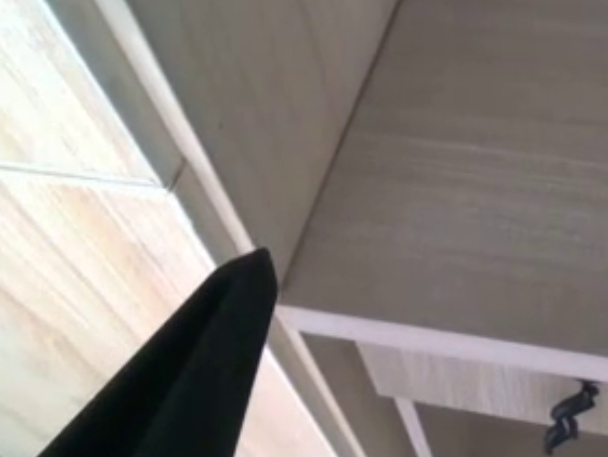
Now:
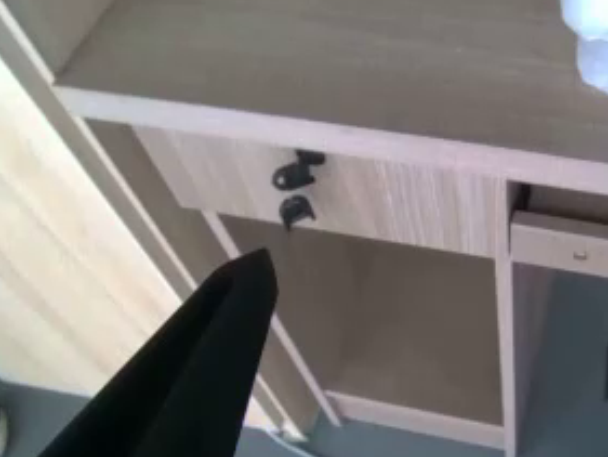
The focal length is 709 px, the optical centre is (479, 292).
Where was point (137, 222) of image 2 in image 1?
[325, 413]
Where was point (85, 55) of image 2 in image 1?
[310, 260]
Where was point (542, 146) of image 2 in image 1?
out of view
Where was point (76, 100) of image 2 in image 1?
[305, 320]
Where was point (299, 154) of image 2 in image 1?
[582, 384]
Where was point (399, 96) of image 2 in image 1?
out of view
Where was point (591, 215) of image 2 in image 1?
out of view
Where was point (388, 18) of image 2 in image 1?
out of view
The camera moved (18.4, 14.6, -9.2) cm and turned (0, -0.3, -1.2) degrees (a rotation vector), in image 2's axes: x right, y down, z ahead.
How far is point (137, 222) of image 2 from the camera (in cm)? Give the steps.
Match in image 1: (325, 413)
Lens distortion: small
Without the rotation = (325, 413) rotated by (0, 0.3, 1.2) degrees = (326, 410)
Parallax in x = 326 − 137 = 189 px
Pixels from centre = 326 − 479 = -153 px
Depth = (focal length × move right − pixels from centre × move ahead) ÷ parallax = (709 × 18.4 − (-153) × (-9.2)) ÷ 189 = (13045.6 − 1407.6) ÷ 189 = 11638 ÷ 189 = 61.6 cm
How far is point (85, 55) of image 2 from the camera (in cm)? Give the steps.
Match in image 1: (310, 260)
Lens distortion: small
Without the rotation = (310, 260) rotated by (0, 0.3, 1.2) degrees = (315, 257)
Parallax in x = 315 − 85 = 230 px
Pixels from centre = 315 − 479 = -164 px
Depth = (focal length × move right − pixels from centre × move ahead) ÷ parallax = (709 × 18.4 − (-164) × (-9.2)) ÷ 230 = (13045.6 − 1508.8) ÷ 230 = 11536.8 ÷ 230 = 50.2 cm
